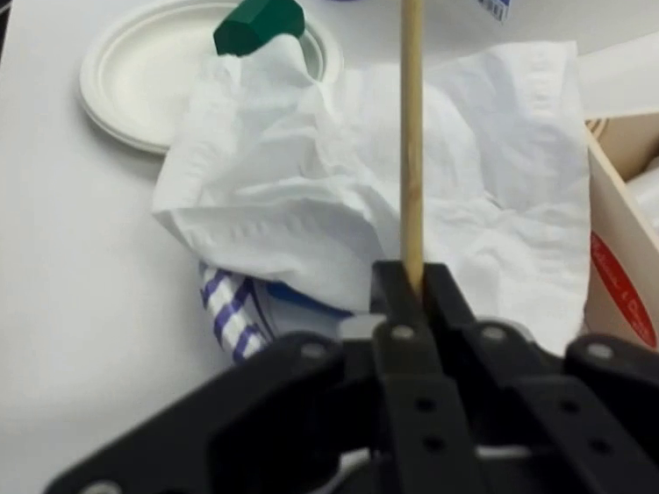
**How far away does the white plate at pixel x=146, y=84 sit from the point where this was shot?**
37 centimetres

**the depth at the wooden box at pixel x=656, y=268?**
24 centimetres

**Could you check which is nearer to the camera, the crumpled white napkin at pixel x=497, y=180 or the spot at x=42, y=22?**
The crumpled white napkin at pixel x=497, y=180

